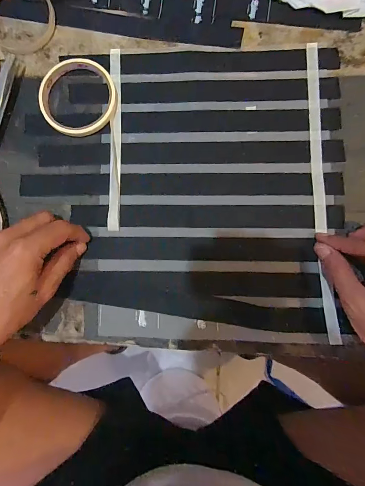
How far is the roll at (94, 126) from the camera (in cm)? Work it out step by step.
Endpoints: (77, 57), (77, 137)
Actual size ≈ 9.2 cm
Apparent size = 137 − 57 = 80 px
Focal length ≈ 290 px
Depth = focal length × actual size ÷ apparent size = 290 × 9.2 ÷ 80 = 33.4 cm
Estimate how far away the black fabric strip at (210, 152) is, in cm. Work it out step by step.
Endpoints: (38, 156), (344, 150)
Actual size ≈ 35.1 cm
Apparent size = √((344 − 38)² + (156 − 150)²) = 306 px
Depth = focal length × actual size ÷ apparent size = 290 × 35.1 ÷ 306 = 33.3 cm
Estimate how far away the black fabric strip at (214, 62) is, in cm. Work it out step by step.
Endpoints: (99, 64), (340, 58)
Actual size ≈ 28.3 cm
Apparent size = √((340 − 99)² + (64 − 58)²) = 241 px
Depth = focal length × actual size ÷ apparent size = 290 × 28.3 ÷ 241 = 34.1 cm
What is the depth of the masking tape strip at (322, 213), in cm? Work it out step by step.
Endpoints: (309, 43), (333, 344)
Actual size ≈ 33.0 cm
Apparent size = √((333 − 309)² + (344 − 43)²) = 302 px
Depth = focal length × actual size ÷ apparent size = 290 × 33.0 ÷ 302 = 31.7 cm
